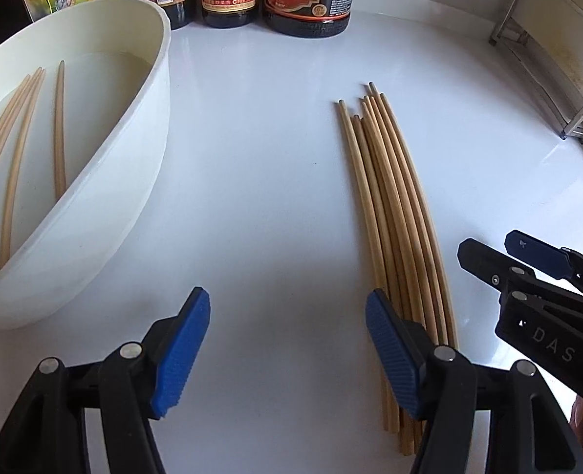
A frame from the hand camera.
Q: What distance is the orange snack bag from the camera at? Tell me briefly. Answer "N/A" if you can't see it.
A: N/A
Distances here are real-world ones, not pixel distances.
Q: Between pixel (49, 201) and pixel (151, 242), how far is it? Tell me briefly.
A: Best guess: 7.8 centimetres.
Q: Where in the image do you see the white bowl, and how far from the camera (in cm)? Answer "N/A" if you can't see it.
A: (142, 143), 12.5 centimetres
